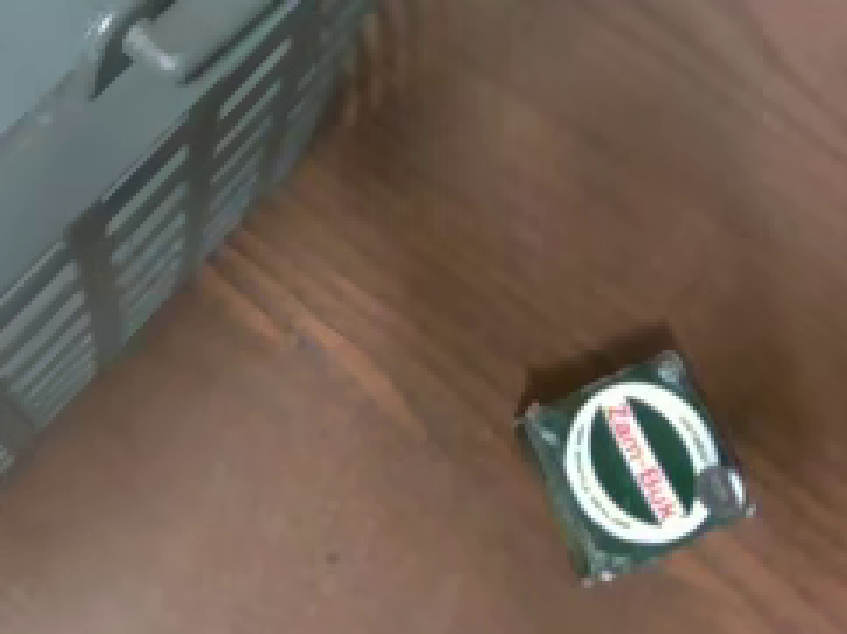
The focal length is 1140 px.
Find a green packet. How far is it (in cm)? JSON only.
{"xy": [631, 453], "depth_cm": 40.2}
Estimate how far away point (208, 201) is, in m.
0.324
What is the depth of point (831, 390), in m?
0.441
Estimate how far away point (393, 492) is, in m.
0.412
